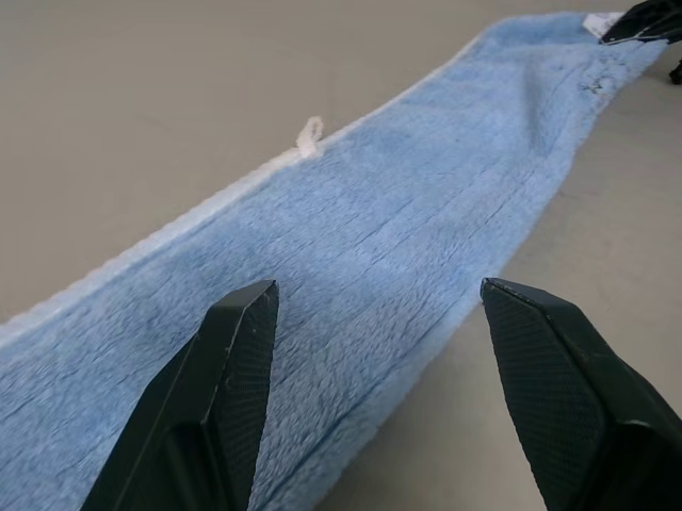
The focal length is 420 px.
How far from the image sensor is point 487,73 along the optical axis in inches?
10.22

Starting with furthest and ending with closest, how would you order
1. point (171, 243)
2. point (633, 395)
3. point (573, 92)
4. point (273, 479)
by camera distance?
1. point (573, 92)
2. point (171, 243)
3. point (273, 479)
4. point (633, 395)

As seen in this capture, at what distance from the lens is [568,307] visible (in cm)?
7.8

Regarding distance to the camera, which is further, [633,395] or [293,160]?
[293,160]

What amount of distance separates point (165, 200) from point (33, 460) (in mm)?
109

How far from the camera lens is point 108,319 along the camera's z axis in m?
0.139

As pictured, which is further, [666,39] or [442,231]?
[666,39]

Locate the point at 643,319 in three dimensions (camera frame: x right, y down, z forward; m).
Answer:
(0.112, 0.024, 0.155)

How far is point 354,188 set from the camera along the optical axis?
0.190 m

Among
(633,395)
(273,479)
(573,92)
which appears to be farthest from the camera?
(573,92)

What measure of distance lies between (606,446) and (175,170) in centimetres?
19.2

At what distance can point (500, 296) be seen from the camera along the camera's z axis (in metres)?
0.097

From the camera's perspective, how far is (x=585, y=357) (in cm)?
6.7

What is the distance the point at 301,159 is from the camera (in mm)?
202

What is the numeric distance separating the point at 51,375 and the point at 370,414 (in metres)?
0.095

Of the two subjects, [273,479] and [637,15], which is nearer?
[273,479]

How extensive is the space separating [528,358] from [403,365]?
0.057 meters

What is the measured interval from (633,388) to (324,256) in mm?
115

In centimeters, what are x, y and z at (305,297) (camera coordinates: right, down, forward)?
(-1.3, 1.5, 15.1)

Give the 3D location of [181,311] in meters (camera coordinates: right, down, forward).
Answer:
(-0.055, 0.019, 0.143)

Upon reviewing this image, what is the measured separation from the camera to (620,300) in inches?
6.31

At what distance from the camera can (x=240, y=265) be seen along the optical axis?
159 mm

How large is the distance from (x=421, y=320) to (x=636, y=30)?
0.899ft
